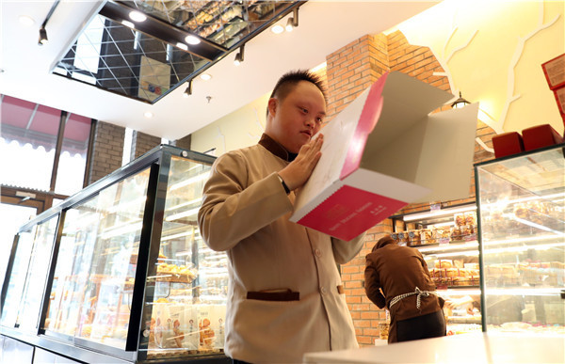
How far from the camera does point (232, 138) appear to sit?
761 centimetres

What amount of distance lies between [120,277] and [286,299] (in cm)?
182

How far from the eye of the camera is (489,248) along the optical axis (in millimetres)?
1380

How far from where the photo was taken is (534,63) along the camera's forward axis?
414 cm

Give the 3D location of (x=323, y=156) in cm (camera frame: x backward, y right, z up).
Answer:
(-99, 10, 6)

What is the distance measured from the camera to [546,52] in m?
4.07

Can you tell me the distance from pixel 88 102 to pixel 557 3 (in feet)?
22.7

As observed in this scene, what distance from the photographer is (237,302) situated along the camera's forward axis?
112 centimetres

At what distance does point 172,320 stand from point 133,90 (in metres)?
4.22

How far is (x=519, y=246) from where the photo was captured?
54.8 inches

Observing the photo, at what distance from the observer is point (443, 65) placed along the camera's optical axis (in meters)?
4.85

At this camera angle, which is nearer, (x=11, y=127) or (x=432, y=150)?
(x=432, y=150)

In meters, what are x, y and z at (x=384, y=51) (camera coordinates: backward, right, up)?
(-5.43, 1.36, 1.74)

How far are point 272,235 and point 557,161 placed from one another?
0.94 meters

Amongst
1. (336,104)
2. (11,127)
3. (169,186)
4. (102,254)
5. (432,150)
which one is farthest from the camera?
(11,127)

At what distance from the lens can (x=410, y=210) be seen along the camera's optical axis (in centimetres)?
479

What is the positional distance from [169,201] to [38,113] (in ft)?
21.5

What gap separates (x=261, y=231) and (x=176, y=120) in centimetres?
709

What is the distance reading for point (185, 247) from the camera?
2.59 metres

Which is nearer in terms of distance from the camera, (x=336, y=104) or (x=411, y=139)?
(x=411, y=139)

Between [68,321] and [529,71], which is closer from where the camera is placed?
[68,321]

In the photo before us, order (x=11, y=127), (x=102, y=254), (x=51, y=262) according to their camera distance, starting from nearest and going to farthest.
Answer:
1. (x=102, y=254)
2. (x=51, y=262)
3. (x=11, y=127)

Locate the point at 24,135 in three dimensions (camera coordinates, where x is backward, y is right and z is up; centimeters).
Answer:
(-744, -468, 84)
